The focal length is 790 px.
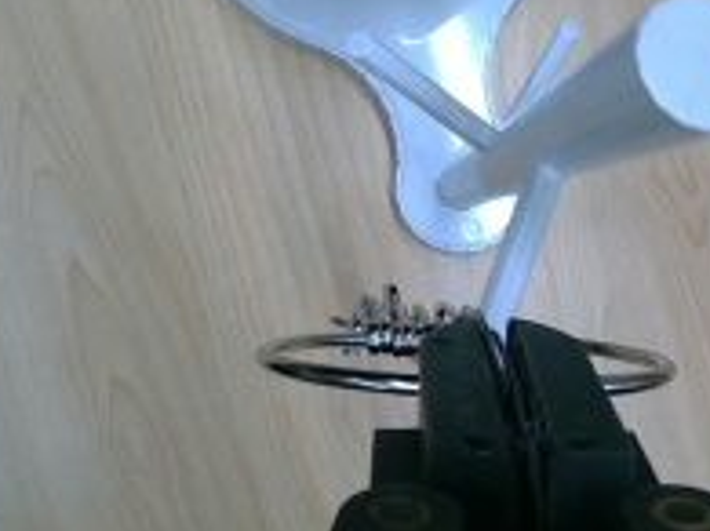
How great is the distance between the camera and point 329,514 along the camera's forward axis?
0.36 metres

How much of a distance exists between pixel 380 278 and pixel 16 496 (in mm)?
193

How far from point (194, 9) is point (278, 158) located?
7.3 centimetres

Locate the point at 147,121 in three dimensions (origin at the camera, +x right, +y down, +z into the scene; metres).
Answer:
(-0.090, -0.062, 0.362)

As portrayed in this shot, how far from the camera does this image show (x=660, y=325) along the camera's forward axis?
365 mm

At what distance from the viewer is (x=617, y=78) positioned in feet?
0.38

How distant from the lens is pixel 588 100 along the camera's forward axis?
0.13 metres

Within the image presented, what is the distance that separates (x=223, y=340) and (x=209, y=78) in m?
0.12

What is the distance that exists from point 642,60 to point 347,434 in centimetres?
28.2

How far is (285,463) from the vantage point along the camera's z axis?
36.4 cm

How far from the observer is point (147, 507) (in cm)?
36.3

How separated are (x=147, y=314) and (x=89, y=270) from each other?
0.03 m

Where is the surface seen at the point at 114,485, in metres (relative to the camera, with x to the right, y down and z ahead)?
(-0.109, 0.101, 0.363)

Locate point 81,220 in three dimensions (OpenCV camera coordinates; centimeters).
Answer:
(-11.9, -1.9, 36.2)

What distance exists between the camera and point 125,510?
1.192 ft

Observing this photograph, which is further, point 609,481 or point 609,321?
point 609,321

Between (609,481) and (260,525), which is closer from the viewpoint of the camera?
(609,481)

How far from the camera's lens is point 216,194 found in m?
0.36

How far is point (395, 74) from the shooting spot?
20.3cm

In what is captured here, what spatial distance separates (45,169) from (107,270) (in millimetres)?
51

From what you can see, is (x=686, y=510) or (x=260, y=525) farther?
(x=260, y=525)
